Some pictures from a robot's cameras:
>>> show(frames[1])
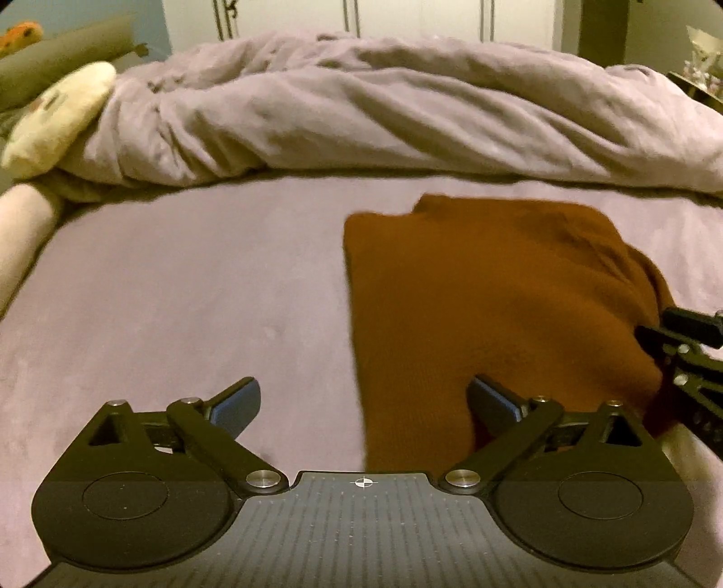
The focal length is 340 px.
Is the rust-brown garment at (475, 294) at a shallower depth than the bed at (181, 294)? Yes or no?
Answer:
Yes.
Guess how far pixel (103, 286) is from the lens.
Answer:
Approximately 12.1 in.
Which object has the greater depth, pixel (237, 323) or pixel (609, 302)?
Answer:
Pixel (237, 323).
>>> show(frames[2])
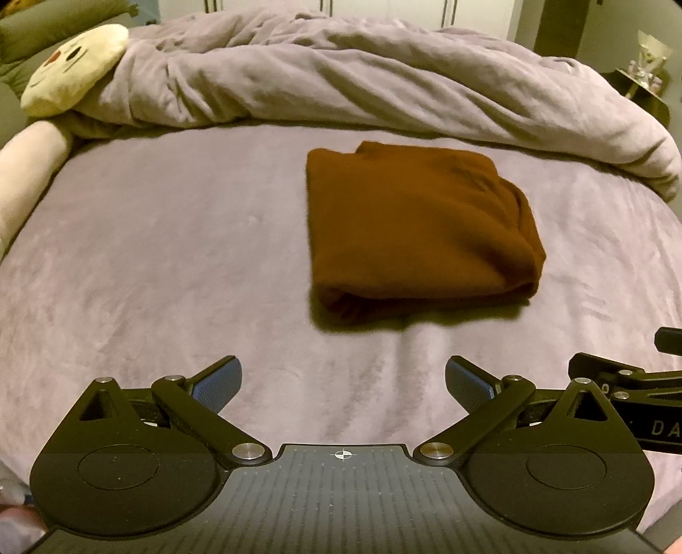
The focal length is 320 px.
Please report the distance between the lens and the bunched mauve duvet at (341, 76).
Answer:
Approximately 17.5 in.
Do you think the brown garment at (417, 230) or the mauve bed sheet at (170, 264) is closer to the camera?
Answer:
The brown garment.
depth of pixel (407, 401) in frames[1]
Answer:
Approximately 6.1 in.
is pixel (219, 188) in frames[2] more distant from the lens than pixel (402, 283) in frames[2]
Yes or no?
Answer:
Yes.
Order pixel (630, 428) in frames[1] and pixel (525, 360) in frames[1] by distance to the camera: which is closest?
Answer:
Pixel (630, 428) in frames[1].
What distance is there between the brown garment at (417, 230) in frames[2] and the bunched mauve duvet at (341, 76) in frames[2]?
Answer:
Approximately 13.7 in.
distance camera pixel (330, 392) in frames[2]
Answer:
Approximately 9.3 in.
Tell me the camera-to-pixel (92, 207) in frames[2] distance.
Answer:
Approximately 14.6 in.
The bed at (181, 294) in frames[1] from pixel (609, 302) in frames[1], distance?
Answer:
Approximately 13.7 in.
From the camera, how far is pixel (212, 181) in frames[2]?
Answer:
Approximately 15.8 in.
